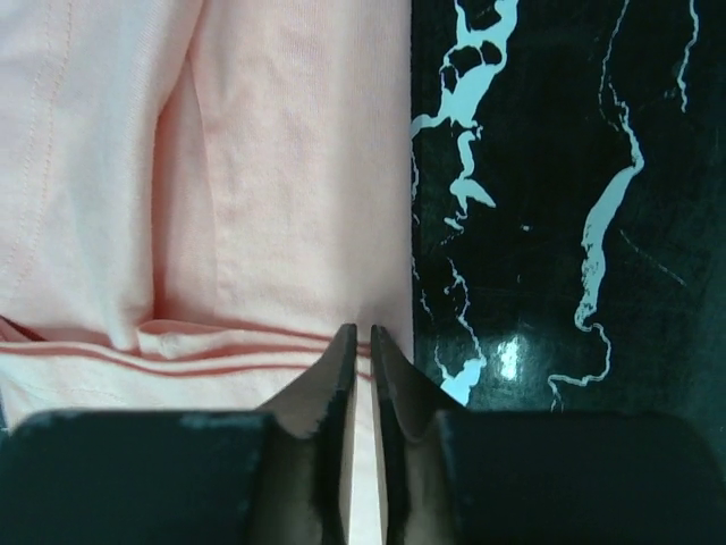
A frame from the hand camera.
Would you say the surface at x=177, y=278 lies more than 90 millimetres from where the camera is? Yes
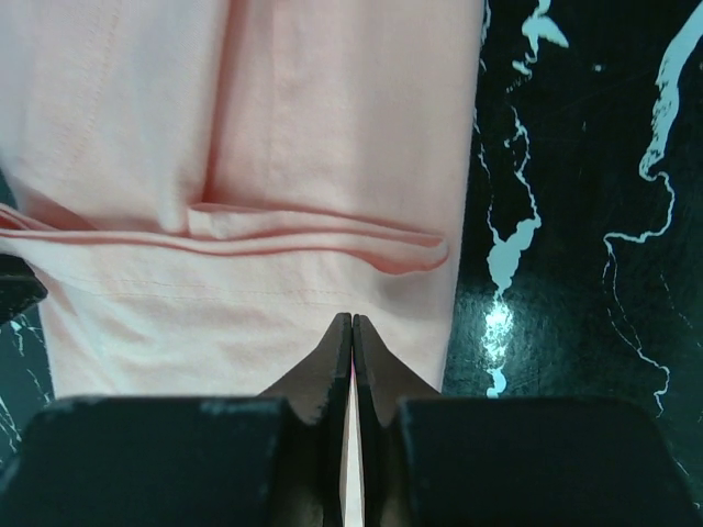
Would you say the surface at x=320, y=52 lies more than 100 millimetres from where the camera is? Yes
